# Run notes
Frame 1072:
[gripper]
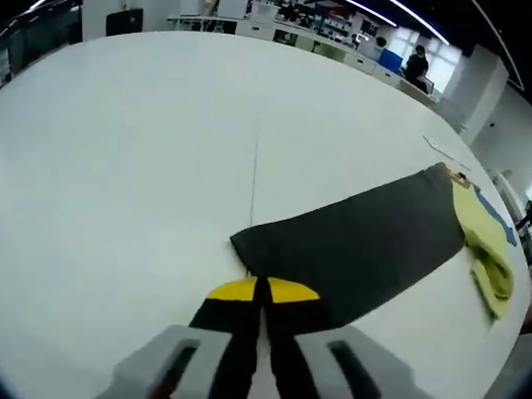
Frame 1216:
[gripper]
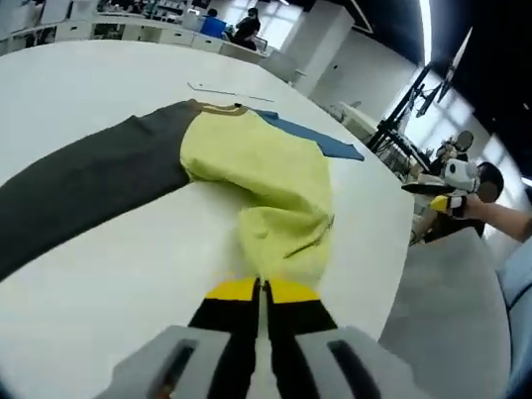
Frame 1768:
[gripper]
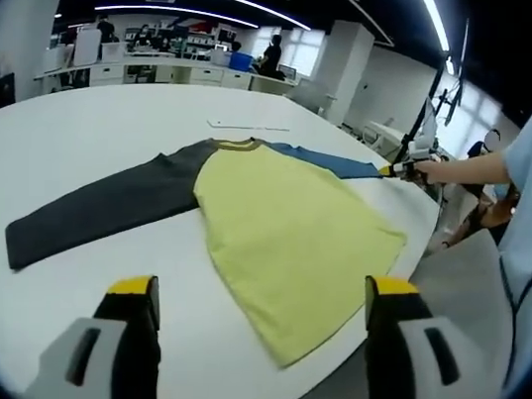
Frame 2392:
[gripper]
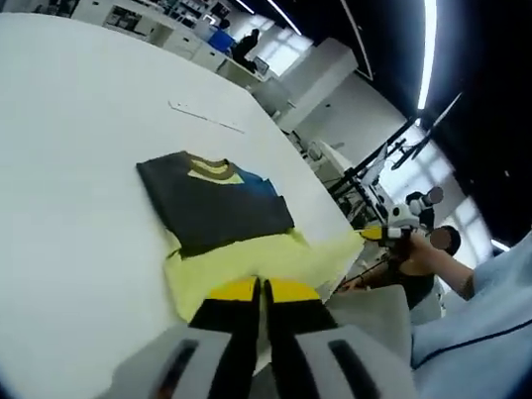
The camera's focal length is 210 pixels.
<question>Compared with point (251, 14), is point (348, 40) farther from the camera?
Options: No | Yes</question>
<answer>No</answer>
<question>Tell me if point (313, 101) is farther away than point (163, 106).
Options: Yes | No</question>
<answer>Yes</answer>
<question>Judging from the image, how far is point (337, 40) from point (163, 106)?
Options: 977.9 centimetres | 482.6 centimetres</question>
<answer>482.6 centimetres</answer>
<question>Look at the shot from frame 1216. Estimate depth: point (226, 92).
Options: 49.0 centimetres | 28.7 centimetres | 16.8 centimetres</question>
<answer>49.0 centimetres</answer>
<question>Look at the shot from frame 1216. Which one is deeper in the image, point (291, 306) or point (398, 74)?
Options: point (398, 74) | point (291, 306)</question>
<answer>point (398, 74)</answer>
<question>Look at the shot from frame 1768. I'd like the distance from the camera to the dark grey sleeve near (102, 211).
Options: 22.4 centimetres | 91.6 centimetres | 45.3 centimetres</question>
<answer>22.4 centimetres</answer>
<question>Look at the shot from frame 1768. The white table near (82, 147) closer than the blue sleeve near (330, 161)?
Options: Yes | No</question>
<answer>Yes</answer>
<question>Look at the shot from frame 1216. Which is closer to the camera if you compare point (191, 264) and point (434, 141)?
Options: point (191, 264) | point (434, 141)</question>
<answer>point (191, 264)</answer>
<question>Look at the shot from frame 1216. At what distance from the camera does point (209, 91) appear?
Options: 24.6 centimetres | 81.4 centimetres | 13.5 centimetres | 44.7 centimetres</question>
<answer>44.7 centimetres</answer>
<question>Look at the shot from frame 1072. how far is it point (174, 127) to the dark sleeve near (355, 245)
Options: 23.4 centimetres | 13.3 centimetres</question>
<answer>23.4 centimetres</answer>
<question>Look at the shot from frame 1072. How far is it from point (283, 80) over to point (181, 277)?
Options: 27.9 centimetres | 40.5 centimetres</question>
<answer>40.5 centimetres</answer>
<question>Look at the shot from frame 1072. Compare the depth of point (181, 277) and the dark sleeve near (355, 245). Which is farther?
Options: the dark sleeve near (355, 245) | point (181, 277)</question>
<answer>the dark sleeve near (355, 245)</answer>
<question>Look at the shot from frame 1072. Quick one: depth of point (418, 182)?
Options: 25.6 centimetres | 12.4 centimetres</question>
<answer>25.6 centimetres</answer>
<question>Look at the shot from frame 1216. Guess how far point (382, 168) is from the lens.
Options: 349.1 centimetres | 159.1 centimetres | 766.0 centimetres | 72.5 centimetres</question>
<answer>72.5 centimetres</answer>
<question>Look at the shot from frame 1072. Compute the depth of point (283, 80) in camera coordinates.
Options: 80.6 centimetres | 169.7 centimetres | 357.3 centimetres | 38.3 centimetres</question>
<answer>38.3 centimetres</answer>
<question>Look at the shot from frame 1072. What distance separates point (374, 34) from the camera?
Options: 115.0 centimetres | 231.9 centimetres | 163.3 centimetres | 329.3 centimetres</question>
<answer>329.3 centimetres</answer>
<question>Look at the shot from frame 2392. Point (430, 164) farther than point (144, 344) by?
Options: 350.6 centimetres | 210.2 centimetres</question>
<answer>350.6 centimetres</answer>
